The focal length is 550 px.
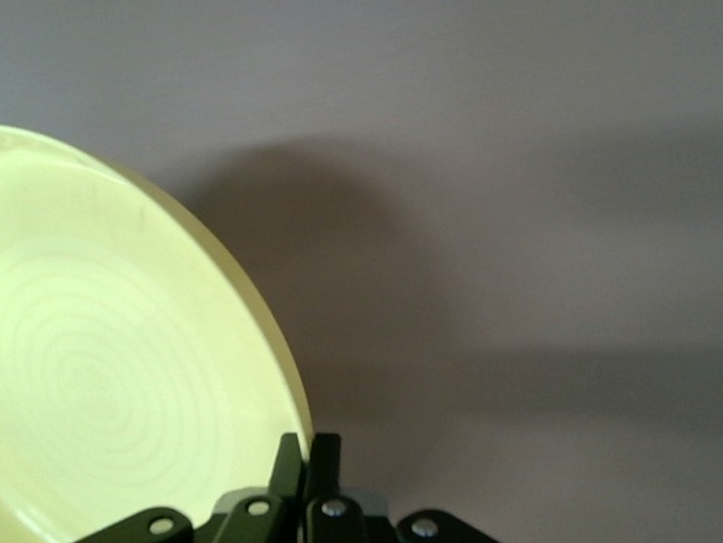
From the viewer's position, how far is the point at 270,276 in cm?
24.5

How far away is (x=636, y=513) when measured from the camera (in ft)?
0.75

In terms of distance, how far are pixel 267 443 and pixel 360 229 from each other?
0.310 feet

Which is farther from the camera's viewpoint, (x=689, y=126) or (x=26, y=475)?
(x=26, y=475)

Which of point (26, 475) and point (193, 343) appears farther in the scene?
point (26, 475)

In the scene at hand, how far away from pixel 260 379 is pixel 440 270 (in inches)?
3.54

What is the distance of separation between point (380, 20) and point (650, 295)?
14.2 centimetres

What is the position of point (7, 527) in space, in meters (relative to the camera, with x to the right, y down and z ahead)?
(-0.140, 0.101, 0.214)

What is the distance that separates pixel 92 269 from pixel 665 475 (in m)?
0.23

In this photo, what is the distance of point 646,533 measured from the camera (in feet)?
0.76

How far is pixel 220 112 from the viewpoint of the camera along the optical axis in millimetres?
231

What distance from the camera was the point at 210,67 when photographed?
0.744ft

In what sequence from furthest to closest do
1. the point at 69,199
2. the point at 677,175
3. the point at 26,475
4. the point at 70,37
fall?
the point at 70,37 > the point at 26,475 > the point at 677,175 > the point at 69,199

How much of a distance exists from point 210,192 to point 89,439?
0.11 metres

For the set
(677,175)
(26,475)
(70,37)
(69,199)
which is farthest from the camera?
(70,37)

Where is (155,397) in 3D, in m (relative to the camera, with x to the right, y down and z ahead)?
(-0.070, 0.043, 0.187)

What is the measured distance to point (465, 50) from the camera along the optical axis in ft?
0.65

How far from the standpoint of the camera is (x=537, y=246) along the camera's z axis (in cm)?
20.8

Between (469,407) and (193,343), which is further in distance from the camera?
(469,407)

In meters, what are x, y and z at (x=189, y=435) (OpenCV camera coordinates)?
(-0.059, 0.056, 0.187)

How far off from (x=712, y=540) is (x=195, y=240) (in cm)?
23.2

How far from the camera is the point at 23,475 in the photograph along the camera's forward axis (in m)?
0.22

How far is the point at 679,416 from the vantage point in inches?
8.40
